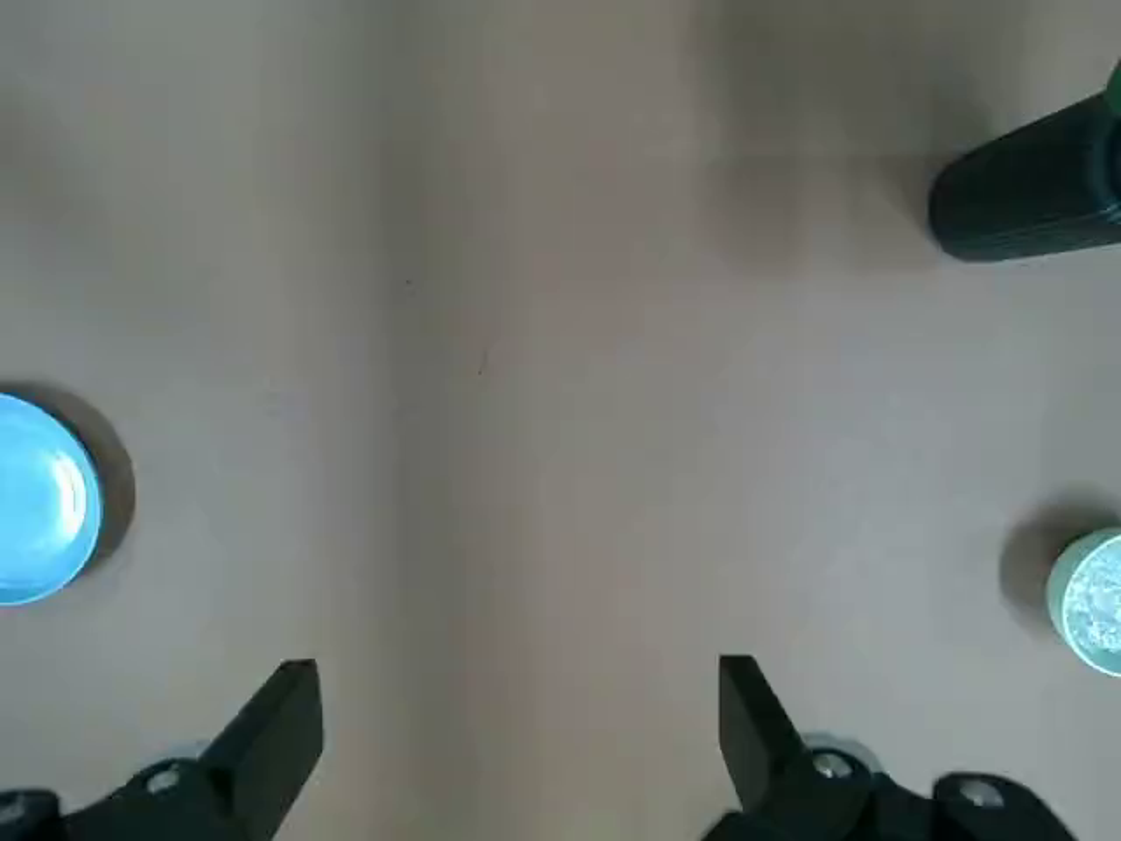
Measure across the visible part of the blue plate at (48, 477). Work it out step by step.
Physical span ≈ 16.5 cm
Edges: (51, 417), (51, 593)
Span in the image = 593 - 417 = 176 px
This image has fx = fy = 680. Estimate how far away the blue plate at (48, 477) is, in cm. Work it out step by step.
Depth = focal length * physical span / span in the image = 680 * 16.5 / 176 = 63.8 cm
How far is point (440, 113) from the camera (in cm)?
58.7
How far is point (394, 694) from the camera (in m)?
0.660
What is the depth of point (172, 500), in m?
0.638
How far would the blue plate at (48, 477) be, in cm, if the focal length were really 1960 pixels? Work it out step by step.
Depth = focal length * physical span / span in the image = 1960 * 16.5 / 176 = 183.8 cm
